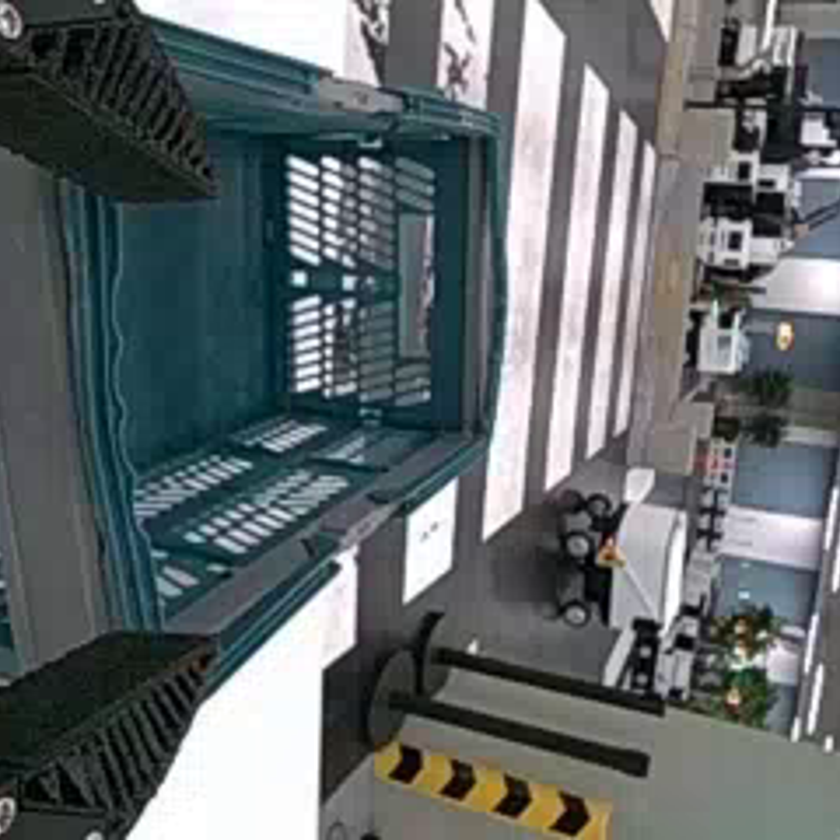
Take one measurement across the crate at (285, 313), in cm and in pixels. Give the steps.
True size ≈ 19.6 cm
Edges: (283, 61), (283, 614)
Apparent size = 614 - 61 = 553 px
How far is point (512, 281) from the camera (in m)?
3.214
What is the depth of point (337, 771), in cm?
231.8
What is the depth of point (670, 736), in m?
2.788
